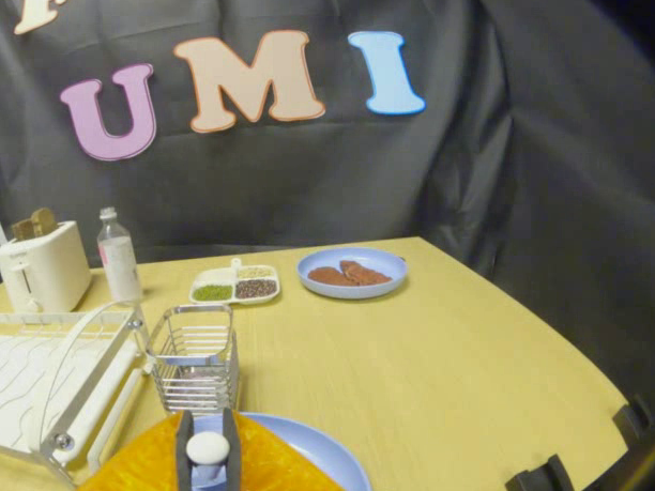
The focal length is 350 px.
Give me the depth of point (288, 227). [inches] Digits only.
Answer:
37.0
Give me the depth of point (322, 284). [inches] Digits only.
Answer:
22.3
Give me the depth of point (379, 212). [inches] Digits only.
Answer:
36.9
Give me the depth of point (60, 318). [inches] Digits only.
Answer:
13.9
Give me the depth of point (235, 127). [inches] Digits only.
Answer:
33.8
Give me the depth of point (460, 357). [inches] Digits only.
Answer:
15.9
